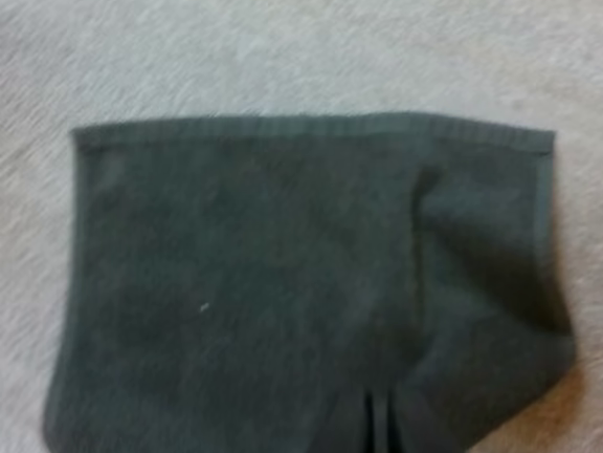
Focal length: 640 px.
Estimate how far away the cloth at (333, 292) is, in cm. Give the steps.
Physical span ≈ 23.6 cm
Endpoints: (69, 292), (561, 292)
Span in the image = 561 − 69 = 492 px
Depth = focal length × physical span / span in the image = 640 × 23.6 / 492 = 30.7 cm
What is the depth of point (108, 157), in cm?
31.8
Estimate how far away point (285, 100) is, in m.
0.31
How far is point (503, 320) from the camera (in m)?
0.29
